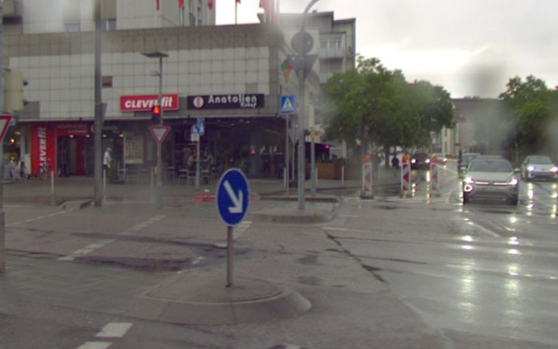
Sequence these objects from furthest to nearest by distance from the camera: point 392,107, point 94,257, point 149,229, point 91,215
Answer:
point 392,107
point 91,215
point 149,229
point 94,257

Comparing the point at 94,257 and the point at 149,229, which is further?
the point at 149,229

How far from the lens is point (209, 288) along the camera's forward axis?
120 feet

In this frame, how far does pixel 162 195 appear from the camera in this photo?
2835 cm

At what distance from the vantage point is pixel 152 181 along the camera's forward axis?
120ft

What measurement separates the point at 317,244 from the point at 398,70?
30786 mm

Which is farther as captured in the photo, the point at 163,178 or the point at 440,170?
the point at 163,178

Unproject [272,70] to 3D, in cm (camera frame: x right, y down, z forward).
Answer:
(-37, -507, 3604)

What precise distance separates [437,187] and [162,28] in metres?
23.7

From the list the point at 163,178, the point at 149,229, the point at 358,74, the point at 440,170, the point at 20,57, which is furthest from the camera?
the point at 358,74

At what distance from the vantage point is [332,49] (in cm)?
8027

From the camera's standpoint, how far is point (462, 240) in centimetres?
1411

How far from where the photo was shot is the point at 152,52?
121 ft

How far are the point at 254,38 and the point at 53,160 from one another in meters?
13.0

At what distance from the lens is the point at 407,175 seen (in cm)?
2744

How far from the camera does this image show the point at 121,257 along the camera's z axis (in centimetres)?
1141

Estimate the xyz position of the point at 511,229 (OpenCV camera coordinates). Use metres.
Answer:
(5.07, 1.15, 16.32)

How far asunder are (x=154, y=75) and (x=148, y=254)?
75.4ft

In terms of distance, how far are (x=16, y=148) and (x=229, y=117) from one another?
850 inches

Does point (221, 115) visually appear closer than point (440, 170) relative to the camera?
No

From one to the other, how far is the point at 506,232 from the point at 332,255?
5529 mm

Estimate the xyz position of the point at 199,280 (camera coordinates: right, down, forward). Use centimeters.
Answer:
(-340, 433, 3014)

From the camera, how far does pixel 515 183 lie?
24.2m
